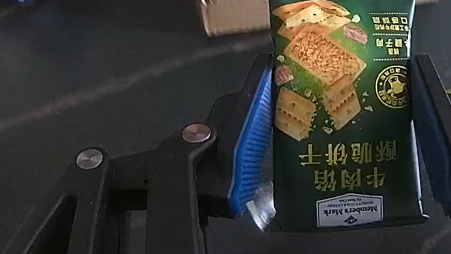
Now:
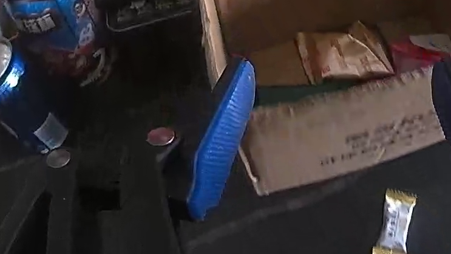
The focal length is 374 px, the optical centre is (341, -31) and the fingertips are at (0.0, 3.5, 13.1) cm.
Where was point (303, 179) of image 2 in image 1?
[249, 17]
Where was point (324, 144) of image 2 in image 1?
out of view
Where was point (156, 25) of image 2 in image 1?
out of view
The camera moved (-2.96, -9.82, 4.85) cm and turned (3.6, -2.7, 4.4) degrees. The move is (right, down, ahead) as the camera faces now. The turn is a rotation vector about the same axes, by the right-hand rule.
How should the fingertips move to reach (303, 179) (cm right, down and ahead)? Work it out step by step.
In image 1: (249, 17)
Lens distortion: too large to triangulate
Depth by eye: about 25.3 cm
Right of the camera: about -2.9 cm
Down from the camera: about 16.1 cm
Offset = (right, down, depth) - fingertips = (-2.9, 16.1, 25.3) - (0.0, 3.5, 13.1) = (-2.9, 12.6, 12.2) cm
Would closing now pinch that exact spot? no
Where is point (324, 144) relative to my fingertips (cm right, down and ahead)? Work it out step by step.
In image 1: out of view, so can't triangulate
Depth by eye: about 21.3 cm
Right of the camera: about -1.1 cm
Down from the camera: about 10.8 cm
Offset = (right, down, depth) - fingertips = (-1.1, 10.8, 21.3) - (0.0, 3.5, 13.1) = (-1.1, 7.3, 8.2) cm
Would closing now pinch that exact spot? no
